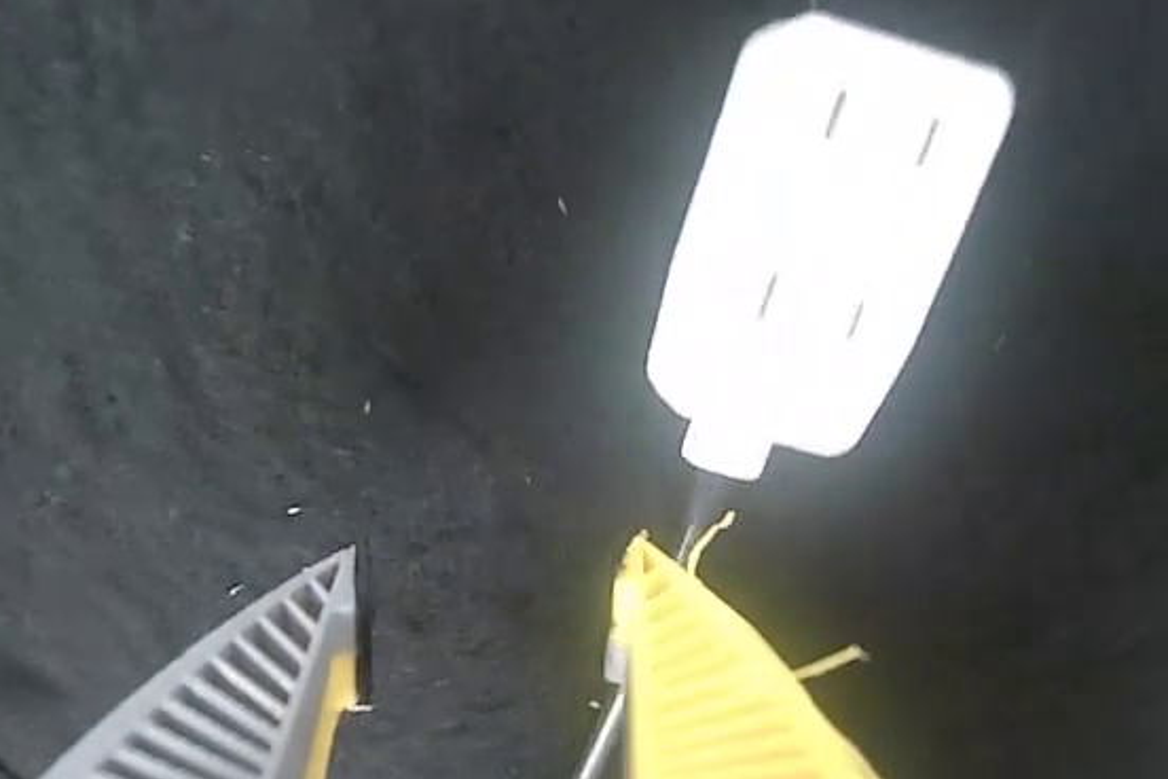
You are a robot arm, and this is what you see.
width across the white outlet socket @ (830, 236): 3 centimetres
